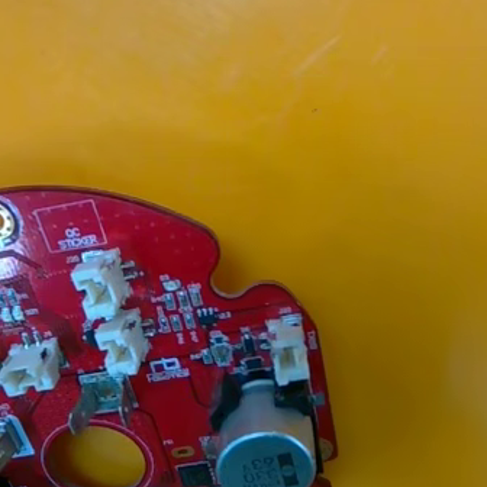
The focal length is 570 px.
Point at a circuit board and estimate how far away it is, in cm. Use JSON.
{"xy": [21, 279], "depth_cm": 9.3}
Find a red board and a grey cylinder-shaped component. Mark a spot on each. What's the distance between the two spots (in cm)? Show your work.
Red board: at (173, 397), depth ≈ 10.4 cm
Grey cylinder-shaped component: at (258, 452), depth ≈ 9.0 cm
Gap in the image plane ≈ 1.7 cm
Depth gap = 10.4 - 9.0 = 1.4 cm
Distance = √(gap in the image plane² + depth gap²) = √(1.7² + 1.4²) = 2.2 cm
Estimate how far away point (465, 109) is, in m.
0.10
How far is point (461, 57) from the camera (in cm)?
9.4
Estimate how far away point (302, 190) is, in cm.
10.1
